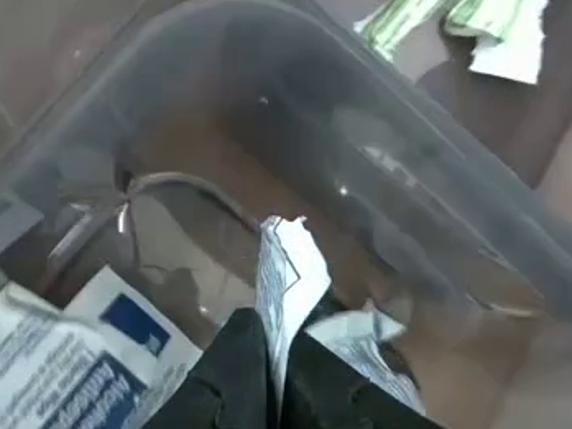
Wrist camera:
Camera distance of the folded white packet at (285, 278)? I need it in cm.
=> 9
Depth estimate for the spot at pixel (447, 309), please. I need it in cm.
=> 18
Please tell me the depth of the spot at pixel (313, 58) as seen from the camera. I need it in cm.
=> 10
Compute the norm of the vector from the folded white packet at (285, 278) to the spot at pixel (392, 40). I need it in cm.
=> 13
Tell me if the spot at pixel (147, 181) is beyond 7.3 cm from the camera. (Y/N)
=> Y
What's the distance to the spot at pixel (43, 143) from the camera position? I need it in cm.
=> 7
